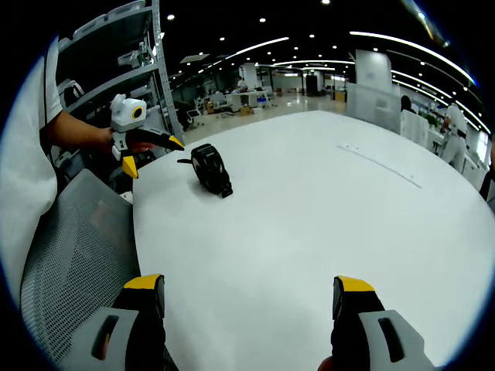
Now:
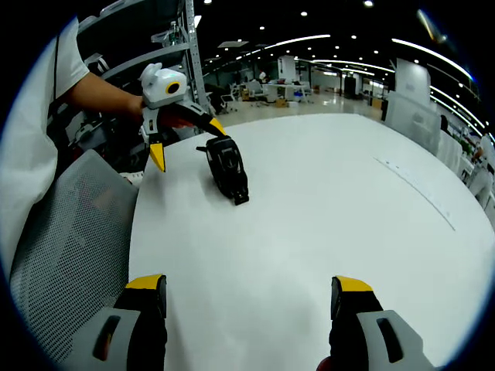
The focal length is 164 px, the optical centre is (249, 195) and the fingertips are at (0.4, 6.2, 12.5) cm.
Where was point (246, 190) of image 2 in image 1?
[229, 185]
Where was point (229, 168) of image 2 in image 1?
[214, 168]
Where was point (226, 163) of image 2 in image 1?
[211, 164]
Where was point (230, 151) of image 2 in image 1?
[213, 155]
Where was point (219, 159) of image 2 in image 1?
[204, 162]
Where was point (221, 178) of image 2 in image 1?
[207, 177]
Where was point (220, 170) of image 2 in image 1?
[206, 171]
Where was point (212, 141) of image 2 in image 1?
[196, 149]
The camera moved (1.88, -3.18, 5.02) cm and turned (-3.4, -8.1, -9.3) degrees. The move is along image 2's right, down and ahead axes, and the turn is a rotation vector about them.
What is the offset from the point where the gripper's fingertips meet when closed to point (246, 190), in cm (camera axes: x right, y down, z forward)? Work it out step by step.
In image 1: (229, 185)
Lens distortion: small
Without the rotation = (229, 185) rotated by (3.4, 8.1, 9.3) degrees = (255, 174)
Parallax in y = 174 - 190 = -16 px
Pixels from centre = 174 - 195 = -21 px
Depth = (focal length × move down - pixels from centre × move ahead) / parallax = (164 × (-3.18) - (-21) × 5.02) / (-16) = (-521.52 - (-105.42)) / (-16) = -416.1 / (-16) = 26.0 cm
Right of the camera = (x - centre x) × depth / focal length = (246 - 249) × 26.0 / 164 = -0.5 cm
Down from the camera = (y - centre y) × depth / focal length = (190 - 195) × 26.0 / 164 = -0.8 cm
Offset = (right, down, depth) - fingertips = (-0.5, -0.8, 26.0) - (0.4, 6.2, 12.5) = (-0.9, -7.0, 13.5) cm
If I closed now, would that point be between the fingertips? no
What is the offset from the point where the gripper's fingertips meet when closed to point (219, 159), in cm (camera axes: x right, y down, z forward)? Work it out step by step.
In image 1: (204, 162)
Lens distortion: small
Without the rotation = (204, 162) rotated by (3.4, 8.1, 9.3) degrees = (234, 148)
Parallax in x = 234 - 219 = 15 px
Pixels from centre = 234 - 249 = -15 px
Depth = (focal length × move right - pixels from centre × move ahead) / parallax = (164 × 1.88 - (-15) × 5.02) / 15 = (308.32 - (-75.3)) / 15 = 383.62 / 15 = 25.6 cm
Right of the camera ≈ -4.8 cm
Down from the camera ≈ -5.7 cm
Offset = (right, down, depth) - fingertips = (-4.8, -5.7, 25.6) - (0.4, 6.2, 12.5) = (-5.2, -11.9, 13.1) cm
If I closed now, would that point be between the fingertips? no
